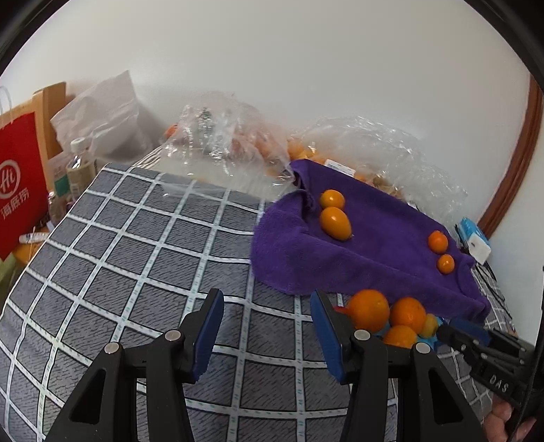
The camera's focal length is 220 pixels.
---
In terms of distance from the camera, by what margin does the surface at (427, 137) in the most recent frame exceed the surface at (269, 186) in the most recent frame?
13.9 cm
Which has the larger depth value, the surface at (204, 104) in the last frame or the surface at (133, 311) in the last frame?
The surface at (204, 104) in the last frame
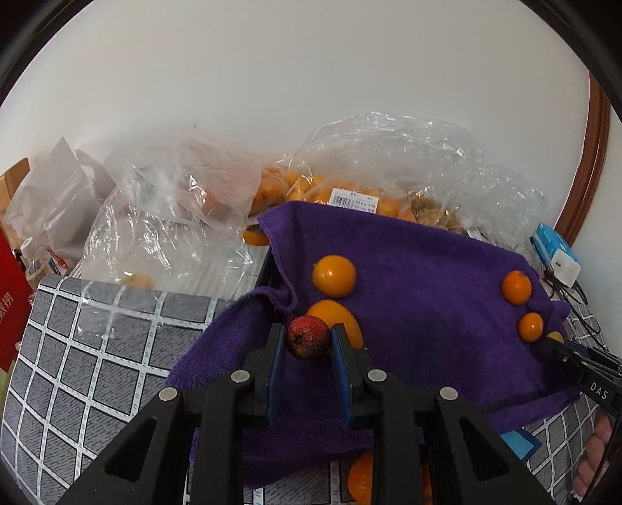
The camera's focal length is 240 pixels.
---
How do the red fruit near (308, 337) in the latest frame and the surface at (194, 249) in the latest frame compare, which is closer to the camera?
The red fruit near (308, 337) in the latest frame
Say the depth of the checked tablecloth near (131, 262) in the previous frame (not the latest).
14.6 cm
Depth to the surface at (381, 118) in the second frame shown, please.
23.5 cm
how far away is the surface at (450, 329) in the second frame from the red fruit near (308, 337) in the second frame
13.9 cm
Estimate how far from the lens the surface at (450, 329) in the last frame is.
17.5 cm
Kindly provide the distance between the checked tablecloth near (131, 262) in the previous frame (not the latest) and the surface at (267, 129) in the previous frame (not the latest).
29.8 cm
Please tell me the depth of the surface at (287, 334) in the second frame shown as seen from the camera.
11.5 cm
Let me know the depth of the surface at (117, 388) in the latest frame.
10.8 cm
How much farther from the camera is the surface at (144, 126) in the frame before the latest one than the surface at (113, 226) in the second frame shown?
27.9 cm
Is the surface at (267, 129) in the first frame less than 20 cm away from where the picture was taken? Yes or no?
No
